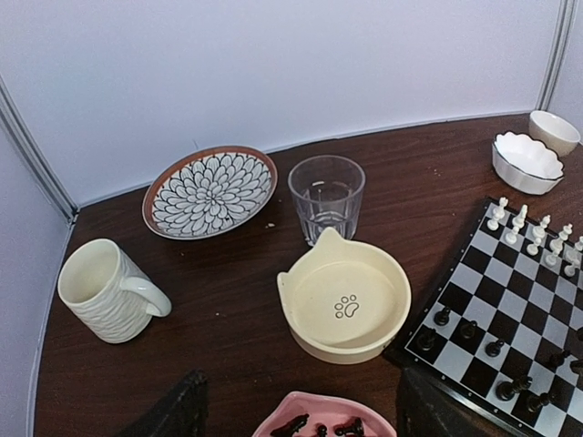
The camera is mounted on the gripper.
**Question:** please estimate depth for the surface at <443, 354>
Give it in centimetres. Roughly is fine.
**Answer:** Approximately 25 centimeters

**Question:** Tell me the distance from the viewpoint to the surface at <151, 313>. Give it in centimetres. Roughly is fine.
**Answer:** Approximately 31 centimeters

**Question:** Estimate depth: the surface at <275, 402>. Give it in centimetres. Roughly is fine.
**Answer:** Approximately 26 centimeters

**Question:** Let me check the distance from the surface at <138, 187> to the surface at <176, 185>. Give it in centimetres. Roughly is fine.
**Answer:** Approximately 13 centimeters

